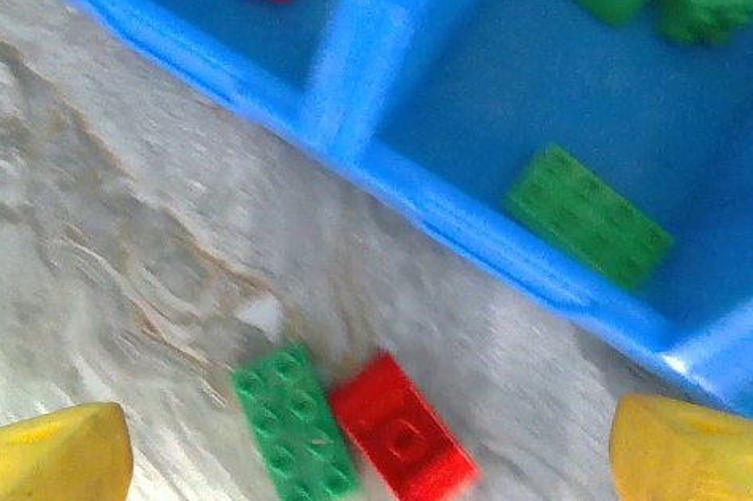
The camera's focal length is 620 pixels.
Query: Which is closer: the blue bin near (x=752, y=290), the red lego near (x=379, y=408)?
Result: the blue bin
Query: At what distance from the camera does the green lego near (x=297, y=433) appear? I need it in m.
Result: about 0.245 metres
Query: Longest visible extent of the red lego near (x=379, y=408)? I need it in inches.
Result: about 2.3 inches
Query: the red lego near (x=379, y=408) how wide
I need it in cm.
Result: about 3.2 centimetres
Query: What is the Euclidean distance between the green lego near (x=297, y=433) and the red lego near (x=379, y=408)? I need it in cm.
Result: about 3.4 centimetres
